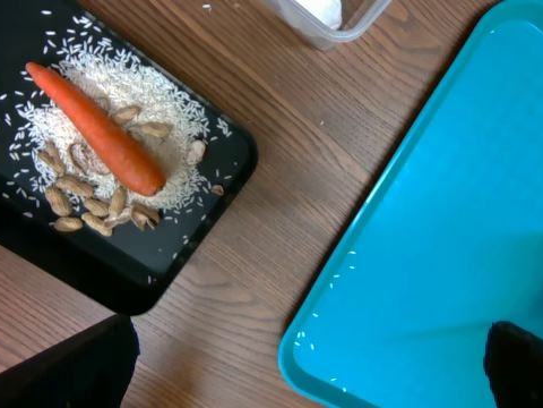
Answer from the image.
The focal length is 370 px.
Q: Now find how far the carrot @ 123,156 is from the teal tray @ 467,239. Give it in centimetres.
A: Approximately 30.8 cm.
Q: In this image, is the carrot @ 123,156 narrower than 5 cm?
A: Yes
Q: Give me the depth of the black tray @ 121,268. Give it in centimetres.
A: Close to 32.8 cm.
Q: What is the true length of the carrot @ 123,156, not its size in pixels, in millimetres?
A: 129 mm or so.
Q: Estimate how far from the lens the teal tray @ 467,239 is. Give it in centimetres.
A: It's about 35.1 cm away.
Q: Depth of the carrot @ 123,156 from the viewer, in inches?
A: About 10.9 in from the camera.
